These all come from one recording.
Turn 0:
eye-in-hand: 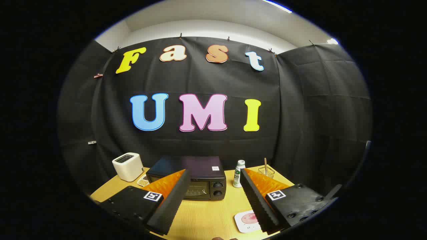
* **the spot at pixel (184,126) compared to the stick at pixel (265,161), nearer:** the stick at pixel (265,161)
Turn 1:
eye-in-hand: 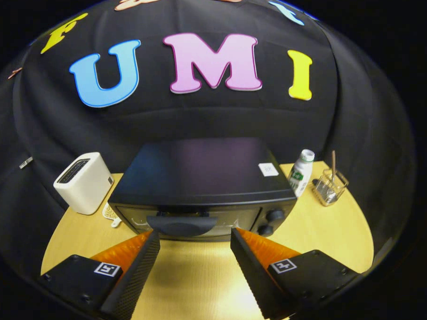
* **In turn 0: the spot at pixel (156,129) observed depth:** 28.7 in
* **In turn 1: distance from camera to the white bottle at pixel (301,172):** 13.8 in
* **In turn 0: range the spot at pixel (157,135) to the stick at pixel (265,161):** 30.7 in
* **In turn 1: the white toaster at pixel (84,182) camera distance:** 13.1 in
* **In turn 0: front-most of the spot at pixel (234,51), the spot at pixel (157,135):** the spot at pixel (157,135)
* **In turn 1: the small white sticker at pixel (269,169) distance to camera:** 10.6 in
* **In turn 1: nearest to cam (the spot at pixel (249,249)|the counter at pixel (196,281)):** the spot at pixel (249,249)
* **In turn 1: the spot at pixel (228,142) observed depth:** 14.2 in
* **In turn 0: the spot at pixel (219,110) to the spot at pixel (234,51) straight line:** 29.2 in
